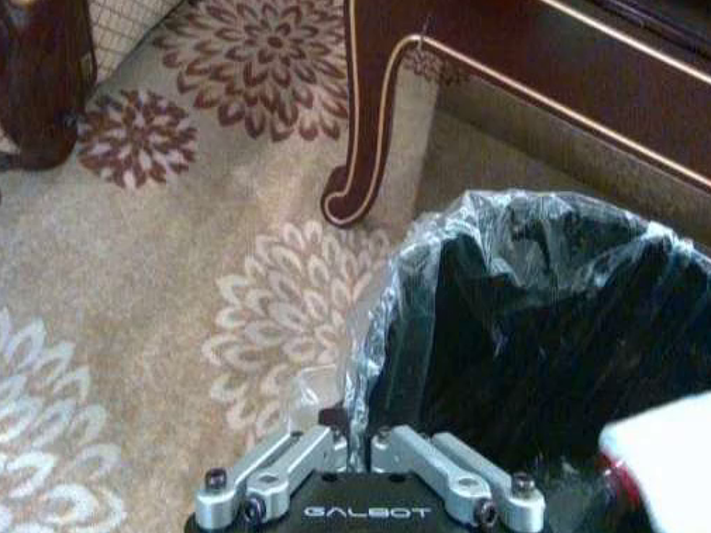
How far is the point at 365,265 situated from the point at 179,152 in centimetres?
38.4

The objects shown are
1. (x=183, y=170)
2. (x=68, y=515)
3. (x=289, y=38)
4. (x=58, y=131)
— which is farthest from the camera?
(x=289, y=38)

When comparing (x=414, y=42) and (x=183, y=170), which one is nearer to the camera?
(x=414, y=42)

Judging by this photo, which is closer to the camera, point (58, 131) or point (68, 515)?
point (68, 515)

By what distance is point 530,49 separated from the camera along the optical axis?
613 millimetres

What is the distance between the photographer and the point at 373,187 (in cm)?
79.5

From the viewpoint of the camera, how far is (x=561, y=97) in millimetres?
635

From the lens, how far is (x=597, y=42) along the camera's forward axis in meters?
0.590

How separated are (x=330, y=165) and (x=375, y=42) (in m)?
0.305

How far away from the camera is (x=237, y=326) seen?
2.287ft

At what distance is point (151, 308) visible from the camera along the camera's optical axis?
671mm

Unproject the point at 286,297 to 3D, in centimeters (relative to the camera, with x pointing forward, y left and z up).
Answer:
(74.8, 11.4, -3.7)

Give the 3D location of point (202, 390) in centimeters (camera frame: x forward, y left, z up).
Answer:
(63.1, 21.7, -13.0)

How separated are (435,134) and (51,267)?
0.814 metres

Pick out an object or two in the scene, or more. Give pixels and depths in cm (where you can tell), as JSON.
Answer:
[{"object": "paper", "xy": [697, 467]}, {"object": "bin", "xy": [563, 335]}, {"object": "curved table leg", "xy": [366, 138], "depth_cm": 74.0}]

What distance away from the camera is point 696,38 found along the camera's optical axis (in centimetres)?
56.3

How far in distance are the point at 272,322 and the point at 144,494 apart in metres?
0.259

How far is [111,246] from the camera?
27.72 inches
